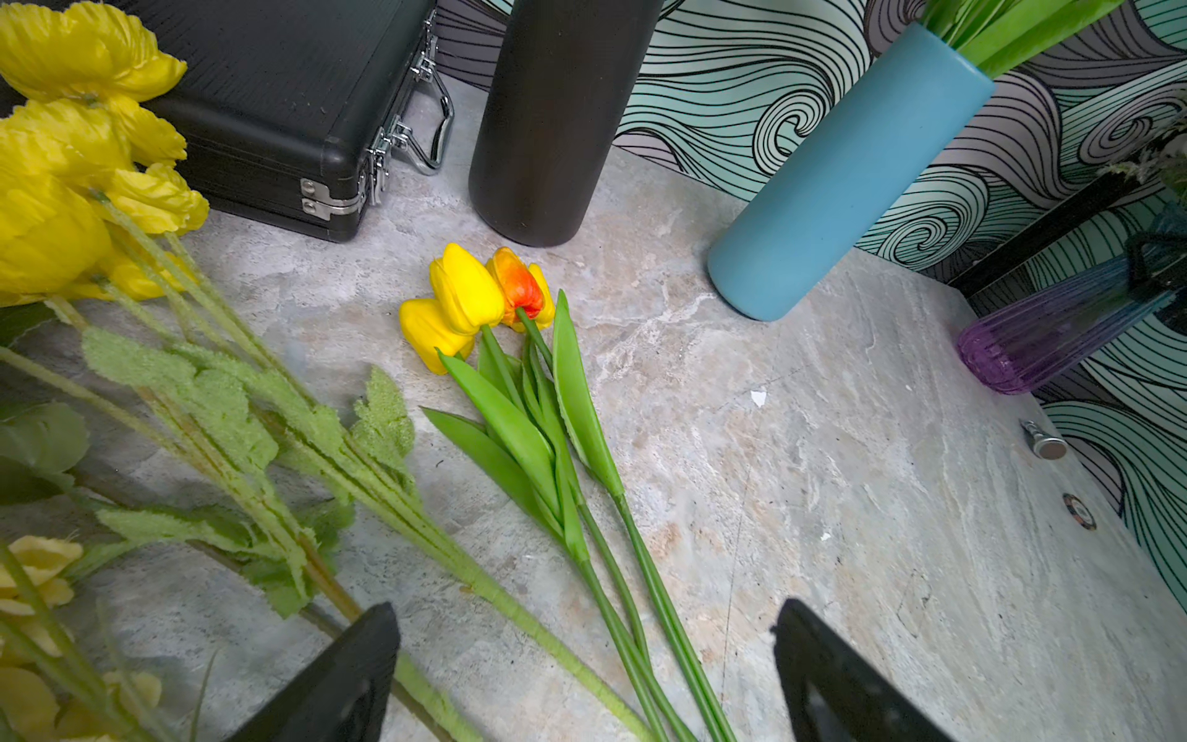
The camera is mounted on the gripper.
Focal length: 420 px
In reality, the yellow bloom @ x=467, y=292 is 3.1cm wide.
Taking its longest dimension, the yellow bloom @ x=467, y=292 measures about 4.5cm.
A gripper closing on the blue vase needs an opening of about 8.3cm.
